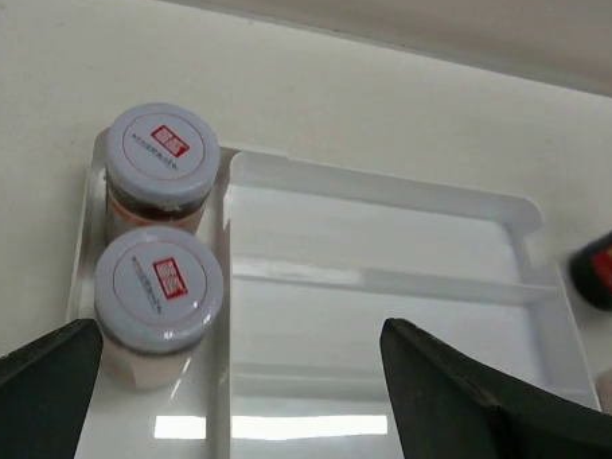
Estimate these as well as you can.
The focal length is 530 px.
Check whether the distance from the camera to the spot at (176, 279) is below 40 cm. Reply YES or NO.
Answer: YES
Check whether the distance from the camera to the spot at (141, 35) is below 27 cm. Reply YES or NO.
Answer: NO
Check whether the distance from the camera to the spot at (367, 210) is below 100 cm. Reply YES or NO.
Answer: YES
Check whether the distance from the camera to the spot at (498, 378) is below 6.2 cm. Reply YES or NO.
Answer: NO
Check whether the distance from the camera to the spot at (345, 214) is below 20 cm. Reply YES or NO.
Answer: NO
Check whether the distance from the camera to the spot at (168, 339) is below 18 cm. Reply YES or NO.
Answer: NO
